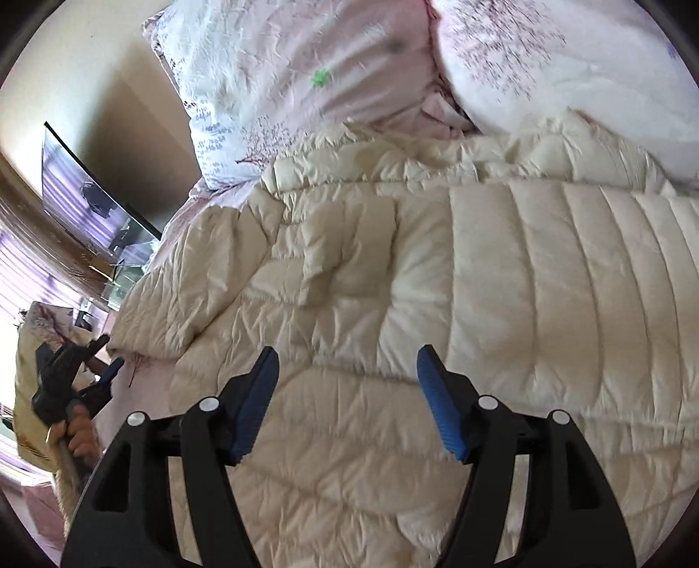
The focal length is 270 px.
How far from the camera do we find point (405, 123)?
9.76 inches

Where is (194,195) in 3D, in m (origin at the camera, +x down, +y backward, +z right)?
(-0.171, -0.435, -0.295)

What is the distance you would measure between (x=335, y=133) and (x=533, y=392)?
0.266 meters

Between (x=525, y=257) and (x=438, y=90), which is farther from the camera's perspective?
(x=438, y=90)

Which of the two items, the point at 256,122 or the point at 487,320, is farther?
the point at 256,122

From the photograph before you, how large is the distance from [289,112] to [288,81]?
0.039 meters

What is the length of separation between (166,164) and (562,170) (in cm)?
84.5

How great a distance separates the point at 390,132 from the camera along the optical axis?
240 millimetres

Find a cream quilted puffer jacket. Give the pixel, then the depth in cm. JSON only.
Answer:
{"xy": [480, 262], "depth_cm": 16.8}

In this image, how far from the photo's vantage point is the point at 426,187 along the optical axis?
0.216 metres

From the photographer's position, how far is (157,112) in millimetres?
423

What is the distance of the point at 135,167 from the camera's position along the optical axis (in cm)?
56.3

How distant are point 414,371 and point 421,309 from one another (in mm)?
41

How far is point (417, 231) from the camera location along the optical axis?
20.1 centimetres

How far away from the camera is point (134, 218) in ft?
1.946

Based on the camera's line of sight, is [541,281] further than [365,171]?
No

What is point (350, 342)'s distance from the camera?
0.570 feet

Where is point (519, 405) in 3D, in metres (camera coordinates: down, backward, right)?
(0.065, -0.112, 0.092)
